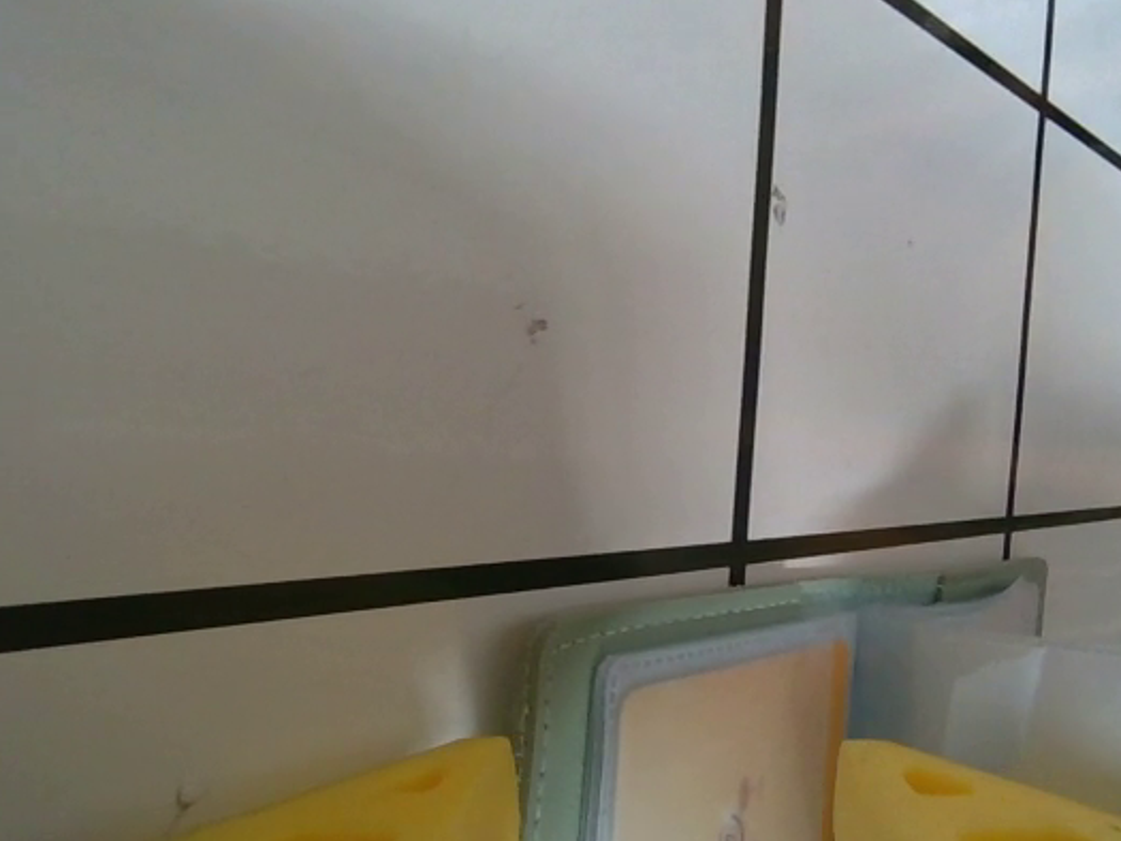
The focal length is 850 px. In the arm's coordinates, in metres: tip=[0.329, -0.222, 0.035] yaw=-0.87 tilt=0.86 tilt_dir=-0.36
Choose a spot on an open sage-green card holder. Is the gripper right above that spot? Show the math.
Open sage-green card holder: pixel (551, 807)
Spot straight below the gripper: (572, 732)
Error right in the picture ≈ -0.003 m
Error up in the picture ≈ -0.009 m
Picture right, in the arm's axes = (cos(yaw), sin(yaw)) = (cos(-0.87), sin(-0.87)) = (0.645, -0.764)
Picture up, in the arm's axes = (-sin(yaw), cos(yaw)) = (0.764, 0.645)
Move = error right · picture right + error up · picture up = -0.003 · (0.645, -0.764) + (-0.009) · (0.764, 0.645) = (-0.009, -0.004) m
Goal = tip + move = (0.329, -0.222) + (-0.009, -0.004) = (0.320, -0.226) m
Length of the move = √((-0.009)² + (-0.004)²) = 0.010 m
Lined up (within 0.02 m)? 0.010 < 0.02, so yes
